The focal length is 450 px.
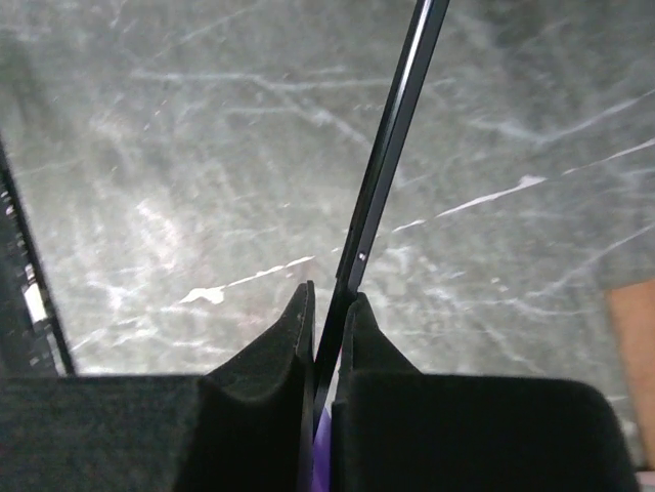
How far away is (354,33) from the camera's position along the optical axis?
0.38 meters

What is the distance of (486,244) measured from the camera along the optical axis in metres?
0.38

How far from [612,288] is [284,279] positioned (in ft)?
0.95

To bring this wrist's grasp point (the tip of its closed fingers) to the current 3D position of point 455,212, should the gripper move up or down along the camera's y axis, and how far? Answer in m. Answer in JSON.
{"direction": "up", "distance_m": 0.047}

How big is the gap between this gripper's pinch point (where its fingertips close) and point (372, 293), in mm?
235

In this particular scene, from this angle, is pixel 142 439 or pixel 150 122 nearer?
pixel 142 439

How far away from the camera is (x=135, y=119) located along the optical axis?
38.4 cm

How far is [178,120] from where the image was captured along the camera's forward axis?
15.11 inches

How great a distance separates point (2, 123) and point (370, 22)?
1.068ft

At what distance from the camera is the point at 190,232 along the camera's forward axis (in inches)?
15.06

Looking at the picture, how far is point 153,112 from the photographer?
1.260ft

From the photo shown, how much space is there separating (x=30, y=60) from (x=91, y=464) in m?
0.46

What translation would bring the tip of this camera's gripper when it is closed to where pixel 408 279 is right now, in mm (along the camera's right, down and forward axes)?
(69, 11, 231)

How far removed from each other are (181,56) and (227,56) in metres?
0.04

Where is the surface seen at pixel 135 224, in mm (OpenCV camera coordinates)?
(-162, -18, 383)

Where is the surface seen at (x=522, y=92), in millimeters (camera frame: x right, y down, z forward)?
(172, -135, 382)

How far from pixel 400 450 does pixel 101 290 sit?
403 mm

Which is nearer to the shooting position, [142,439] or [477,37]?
[142,439]

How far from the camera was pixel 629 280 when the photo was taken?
0.38m

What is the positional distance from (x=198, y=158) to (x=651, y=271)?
411 mm

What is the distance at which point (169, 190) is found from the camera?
0.38 m

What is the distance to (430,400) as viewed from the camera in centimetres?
3.2

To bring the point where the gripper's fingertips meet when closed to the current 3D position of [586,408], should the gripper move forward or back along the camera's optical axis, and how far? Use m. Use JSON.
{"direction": "back", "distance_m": 0.118}

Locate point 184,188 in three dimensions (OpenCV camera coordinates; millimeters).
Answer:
(-121, -49, 383)
